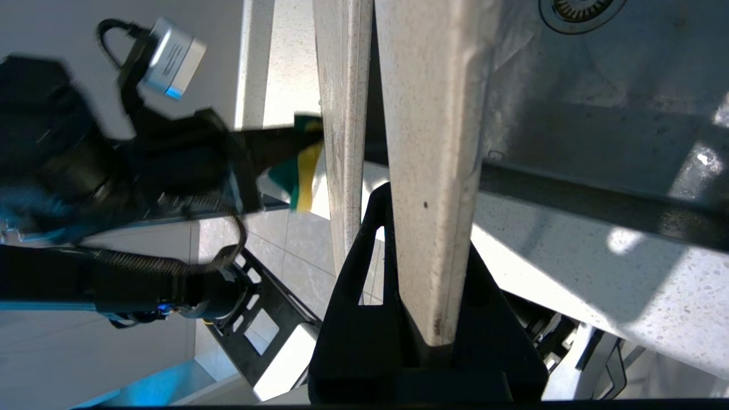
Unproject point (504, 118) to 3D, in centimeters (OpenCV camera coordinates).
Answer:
(21.9, -14.0, 57.8)

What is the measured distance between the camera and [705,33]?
42.4 centimetres

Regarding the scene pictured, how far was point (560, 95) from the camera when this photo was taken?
523 mm

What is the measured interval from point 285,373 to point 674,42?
2.232 ft

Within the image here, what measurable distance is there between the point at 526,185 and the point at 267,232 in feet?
5.773

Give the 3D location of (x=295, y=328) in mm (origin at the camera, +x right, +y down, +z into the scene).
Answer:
(-109, 188, 570)

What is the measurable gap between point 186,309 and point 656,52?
73.2cm

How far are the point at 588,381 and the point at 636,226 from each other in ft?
2.486

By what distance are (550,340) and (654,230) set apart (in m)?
0.759

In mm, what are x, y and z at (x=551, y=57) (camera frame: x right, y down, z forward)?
(268, -216, 525)

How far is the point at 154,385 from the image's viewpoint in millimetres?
3174

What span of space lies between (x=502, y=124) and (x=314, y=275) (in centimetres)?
141.8

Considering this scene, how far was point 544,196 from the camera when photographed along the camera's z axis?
0.415 metres

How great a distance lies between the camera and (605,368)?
0.876 meters

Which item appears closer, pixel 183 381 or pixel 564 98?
pixel 564 98

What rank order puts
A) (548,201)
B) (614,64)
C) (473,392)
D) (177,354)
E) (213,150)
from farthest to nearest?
(177,354)
(614,64)
(548,201)
(213,150)
(473,392)

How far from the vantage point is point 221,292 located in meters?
0.593

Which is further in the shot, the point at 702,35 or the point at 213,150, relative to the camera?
the point at 702,35

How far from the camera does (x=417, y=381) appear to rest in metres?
0.064

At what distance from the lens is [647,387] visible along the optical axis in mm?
851

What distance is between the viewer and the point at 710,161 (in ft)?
1.410

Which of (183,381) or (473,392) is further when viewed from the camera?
(183,381)

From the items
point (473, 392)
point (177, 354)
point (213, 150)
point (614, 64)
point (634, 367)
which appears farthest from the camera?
point (177, 354)
